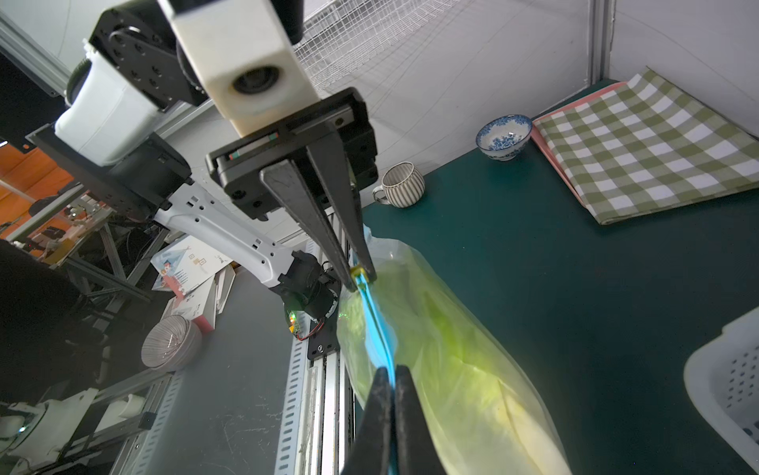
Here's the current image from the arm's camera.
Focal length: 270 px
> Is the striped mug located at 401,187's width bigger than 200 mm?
No
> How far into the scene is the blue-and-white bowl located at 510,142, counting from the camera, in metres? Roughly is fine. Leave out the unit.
0.63
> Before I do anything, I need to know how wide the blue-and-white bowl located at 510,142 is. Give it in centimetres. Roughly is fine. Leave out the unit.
13
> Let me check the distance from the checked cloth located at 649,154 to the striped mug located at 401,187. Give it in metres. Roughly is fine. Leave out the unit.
0.46
